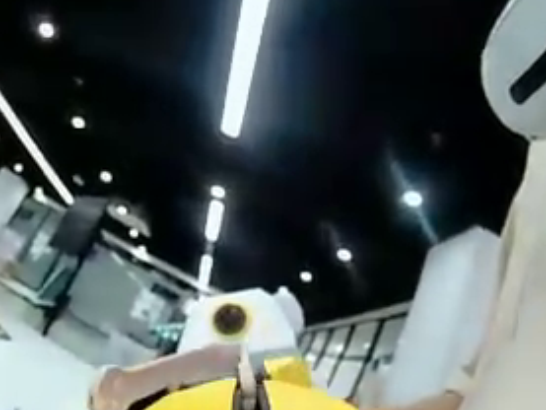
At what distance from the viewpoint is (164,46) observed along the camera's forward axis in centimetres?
300.0

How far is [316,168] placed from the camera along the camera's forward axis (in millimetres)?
3614

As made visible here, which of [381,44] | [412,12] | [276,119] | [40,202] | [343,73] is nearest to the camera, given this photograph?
[412,12]

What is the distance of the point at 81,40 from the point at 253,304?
369.4 cm

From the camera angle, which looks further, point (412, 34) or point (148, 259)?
point (148, 259)

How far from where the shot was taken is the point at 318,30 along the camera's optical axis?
7.927 feet

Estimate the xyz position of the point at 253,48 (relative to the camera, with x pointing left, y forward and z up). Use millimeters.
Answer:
(99, 2148, 843)

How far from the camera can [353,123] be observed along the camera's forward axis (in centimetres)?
301.5

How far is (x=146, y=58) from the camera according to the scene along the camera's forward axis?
3173mm

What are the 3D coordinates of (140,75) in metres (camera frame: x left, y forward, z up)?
(1.137, 3.384, 1.118)

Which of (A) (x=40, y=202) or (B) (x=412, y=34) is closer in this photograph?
(B) (x=412, y=34)

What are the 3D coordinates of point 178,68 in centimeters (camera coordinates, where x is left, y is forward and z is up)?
(74.8, 316.3, 109.4)

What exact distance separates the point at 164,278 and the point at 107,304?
89.0 centimetres

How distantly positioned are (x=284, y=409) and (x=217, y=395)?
0.060ft

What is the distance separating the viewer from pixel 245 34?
206.8 cm

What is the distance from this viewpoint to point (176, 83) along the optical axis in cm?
333.8

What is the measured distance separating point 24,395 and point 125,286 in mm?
4937

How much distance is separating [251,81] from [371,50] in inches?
30.56

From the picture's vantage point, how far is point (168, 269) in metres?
5.76

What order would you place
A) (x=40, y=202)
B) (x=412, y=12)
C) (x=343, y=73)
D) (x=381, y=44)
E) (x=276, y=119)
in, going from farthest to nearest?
(x=40, y=202), (x=276, y=119), (x=343, y=73), (x=381, y=44), (x=412, y=12)

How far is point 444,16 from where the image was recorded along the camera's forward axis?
2026mm

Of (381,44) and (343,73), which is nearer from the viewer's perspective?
(381,44)

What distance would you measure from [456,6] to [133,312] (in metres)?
5.14
